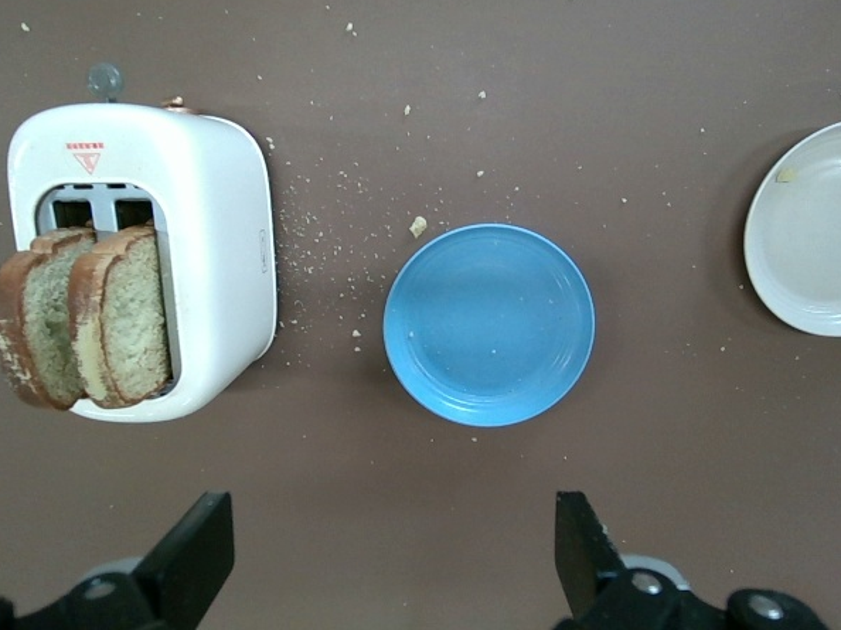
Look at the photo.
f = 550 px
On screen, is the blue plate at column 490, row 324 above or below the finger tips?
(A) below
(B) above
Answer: (B) above
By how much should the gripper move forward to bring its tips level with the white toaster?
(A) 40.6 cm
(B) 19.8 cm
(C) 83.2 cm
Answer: (B) 19.8 cm
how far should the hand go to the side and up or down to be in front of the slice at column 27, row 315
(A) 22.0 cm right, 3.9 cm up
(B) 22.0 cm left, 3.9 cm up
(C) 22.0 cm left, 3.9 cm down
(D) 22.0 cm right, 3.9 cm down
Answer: (B) 22.0 cm left, 3.9 cm up
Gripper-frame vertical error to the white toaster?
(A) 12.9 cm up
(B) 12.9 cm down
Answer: (A) 12.9 cm up
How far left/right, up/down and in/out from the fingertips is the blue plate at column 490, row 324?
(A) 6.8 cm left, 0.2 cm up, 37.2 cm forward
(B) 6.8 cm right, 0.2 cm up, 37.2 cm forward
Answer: (B) 6.8 cm right, 0.2 cm up, 37.2 cm forward
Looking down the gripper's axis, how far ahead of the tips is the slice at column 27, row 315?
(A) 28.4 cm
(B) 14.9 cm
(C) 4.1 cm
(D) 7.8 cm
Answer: (B) 14.9 cm
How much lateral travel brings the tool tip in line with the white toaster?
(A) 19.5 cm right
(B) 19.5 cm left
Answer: (B) 19.5 cm left
